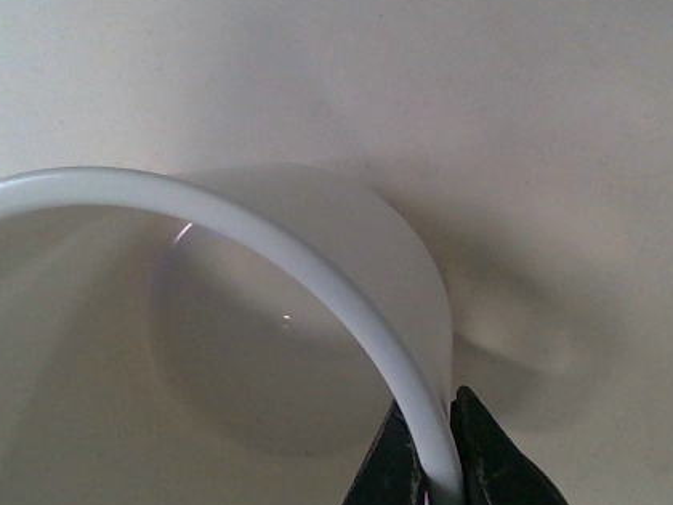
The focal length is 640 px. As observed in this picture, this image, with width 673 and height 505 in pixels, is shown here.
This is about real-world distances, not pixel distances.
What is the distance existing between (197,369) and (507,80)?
11.0 centimetres

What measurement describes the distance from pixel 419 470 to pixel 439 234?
0.094m

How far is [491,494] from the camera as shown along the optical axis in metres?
0.074

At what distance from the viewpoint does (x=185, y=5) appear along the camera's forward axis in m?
0.175

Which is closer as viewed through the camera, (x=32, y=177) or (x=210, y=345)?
(x=32, y=177)

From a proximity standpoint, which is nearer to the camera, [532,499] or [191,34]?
[532,499]

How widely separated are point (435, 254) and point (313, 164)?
0.040 m

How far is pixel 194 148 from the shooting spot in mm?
176

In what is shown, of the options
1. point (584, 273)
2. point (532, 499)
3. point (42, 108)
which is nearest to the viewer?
point (532, 499)

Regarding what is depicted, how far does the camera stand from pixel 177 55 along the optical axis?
176 mm

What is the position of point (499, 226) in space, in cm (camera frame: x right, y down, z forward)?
(4.2, -0.7, 16.2)

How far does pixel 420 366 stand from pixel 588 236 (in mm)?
100

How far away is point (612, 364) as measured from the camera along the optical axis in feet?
0.519

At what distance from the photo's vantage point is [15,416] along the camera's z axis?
121 millimetres

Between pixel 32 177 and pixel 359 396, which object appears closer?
pixel 32 177

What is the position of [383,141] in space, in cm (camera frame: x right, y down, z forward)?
(1.3, -2.9, 16.7)

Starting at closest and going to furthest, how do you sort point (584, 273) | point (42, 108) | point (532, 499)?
point (532, 499) < point (584, 273) < point (42, 108)

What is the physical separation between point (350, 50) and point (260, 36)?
0.024 m

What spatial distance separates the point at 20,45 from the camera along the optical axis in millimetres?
184

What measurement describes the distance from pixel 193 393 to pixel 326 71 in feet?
0.302

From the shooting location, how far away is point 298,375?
0.169 m

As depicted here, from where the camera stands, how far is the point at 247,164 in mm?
173

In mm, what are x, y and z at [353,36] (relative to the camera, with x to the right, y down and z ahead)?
(5, -56, 167)
